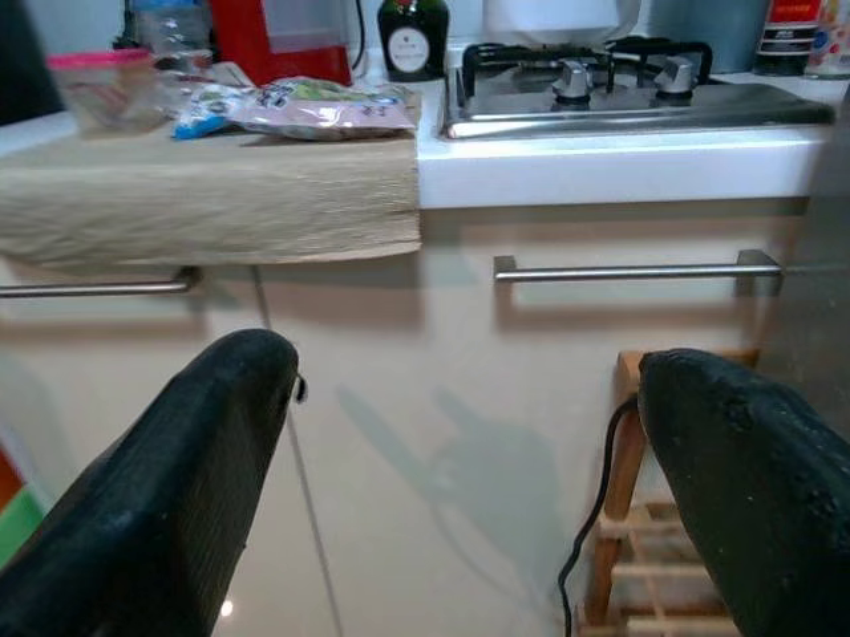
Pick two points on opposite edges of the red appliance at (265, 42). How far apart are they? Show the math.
Actual size ≈ 15.6 cm
Edges: (218, 42), (344, 42)
Size in the image = 344 - 218 = 126 px
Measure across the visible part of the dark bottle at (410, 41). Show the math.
Actual size ≈ 8.6 cm
Edges: (381, 41), (445, 41)
Size in the image = 445 - 381 = 64 px
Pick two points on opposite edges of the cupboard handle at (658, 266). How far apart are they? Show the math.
Actual size ≈ 19.3 cm
Edges: (494, 271), (775, 263)
Size in the image = sqrt((775 - 494)^2 + (271 - 263)^2) = 281 px
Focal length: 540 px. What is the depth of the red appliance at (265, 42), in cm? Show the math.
Distance = focal length * actual size / size in the image = 540 * 15.6 / 126 = 66.9 cm
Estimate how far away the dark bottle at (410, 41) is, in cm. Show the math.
Distance = focal length * actual size / size in the image = 540 * 8.6 / 64 = 72.6 cm
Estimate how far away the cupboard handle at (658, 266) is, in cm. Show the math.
Distance = focal length * actual size / size in the image = 540 * 19.3 / 281 = 37.1 cm
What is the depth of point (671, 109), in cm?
38.5
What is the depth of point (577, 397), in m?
0.448
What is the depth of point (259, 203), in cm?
35.5
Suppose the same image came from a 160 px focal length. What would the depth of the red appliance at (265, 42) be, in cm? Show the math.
Distance = focal length * actual size / size in the image = 160 * 15.6 / 126 = 19.8 cm
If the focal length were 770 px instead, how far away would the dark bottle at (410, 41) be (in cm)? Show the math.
Distance = focal length * actual size / size in the image = 770 * 8.6 / 64 = 103.5 cm
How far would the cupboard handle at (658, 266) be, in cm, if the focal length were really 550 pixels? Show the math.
Distance = focal length * actual size / size in the image = 550 * 19.3 / 281 = 37.8 cm
